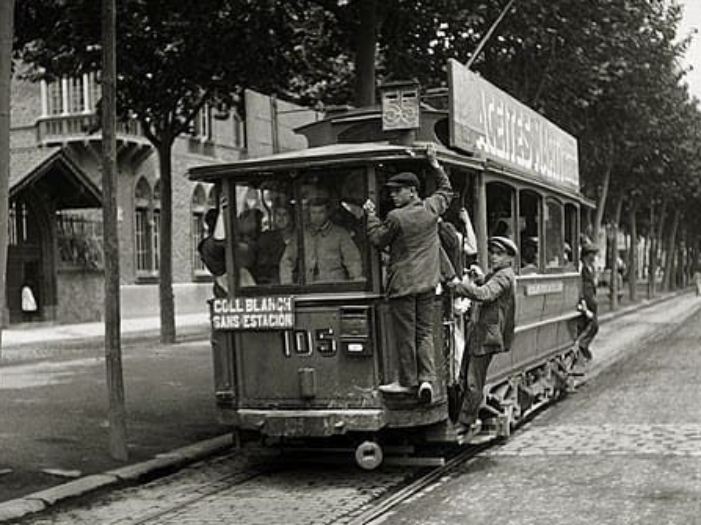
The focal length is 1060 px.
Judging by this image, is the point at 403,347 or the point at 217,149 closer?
the point at 403,347

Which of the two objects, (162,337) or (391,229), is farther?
(162,337)

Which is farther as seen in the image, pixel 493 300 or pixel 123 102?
pixel 123 102

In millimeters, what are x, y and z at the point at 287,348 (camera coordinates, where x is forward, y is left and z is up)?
(9219, 545, -748)

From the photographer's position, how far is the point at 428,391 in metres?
9.01

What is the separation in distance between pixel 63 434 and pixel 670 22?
22.6 m

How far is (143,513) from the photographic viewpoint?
26.8 feet

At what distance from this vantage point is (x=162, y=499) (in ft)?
28.7

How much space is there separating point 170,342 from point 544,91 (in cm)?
1043

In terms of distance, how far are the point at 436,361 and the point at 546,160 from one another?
606 centimetres

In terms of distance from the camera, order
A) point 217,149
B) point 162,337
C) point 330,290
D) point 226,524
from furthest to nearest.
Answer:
1. point 217,149
2. point 162,337
3. point 330,290
4. point 226,524

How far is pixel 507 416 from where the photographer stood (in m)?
11.1

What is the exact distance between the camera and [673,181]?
1773 inches

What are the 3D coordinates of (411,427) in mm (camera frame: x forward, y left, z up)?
(9226, -526, -1421)

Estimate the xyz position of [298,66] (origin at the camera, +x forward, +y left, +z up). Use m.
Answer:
(20.85, 1.02, 3.85)

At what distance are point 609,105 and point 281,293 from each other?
68.0 ft

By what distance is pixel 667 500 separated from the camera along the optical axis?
7924 mm

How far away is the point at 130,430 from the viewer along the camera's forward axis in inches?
466

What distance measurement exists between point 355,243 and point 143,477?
2.91m

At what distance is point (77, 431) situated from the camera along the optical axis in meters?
11.5

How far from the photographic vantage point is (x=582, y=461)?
32.0ft

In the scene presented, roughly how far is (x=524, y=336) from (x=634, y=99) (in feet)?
58.4

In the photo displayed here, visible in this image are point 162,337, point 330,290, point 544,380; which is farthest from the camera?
point 162,337
